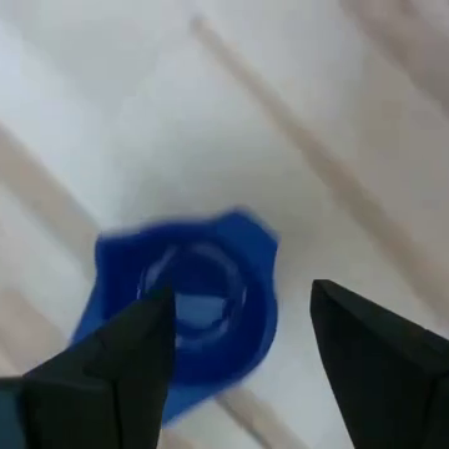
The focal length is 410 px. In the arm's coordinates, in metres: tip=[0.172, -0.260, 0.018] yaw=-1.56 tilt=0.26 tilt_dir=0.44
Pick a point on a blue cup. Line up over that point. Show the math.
Blue cup: pixel (206, 257)
Going straight down, the gripper lands at: (244, 283)
Error right in the picture ≈ -0.012 m
Error up in the picture ≈ 0.008 m
Picture right, in the arm's axes = (cos(yaw), sin(yaw)) = (cos(-1.56), sin(-1.56)) = (0.011, -1.000)
Picture up, in the arm's axes = (-sin(yaw), cos(yaw)) = (1.000, 0.011)
Move = error right × picture right + error up × picture up = -0.012 × (0.011, -1.000) + 0.008 × (1.000, 0.011) = (0.008, 0.012) m
New position = tip + move = (0.172, -0.260) + (0.008, 0.012) = (0.180, -0.248) m
Distance to move = √(0.008² + 0.012²) = 0.014 m
Lined up to begin with (within 0.02 m)? 0.014 < 0.02, so yes
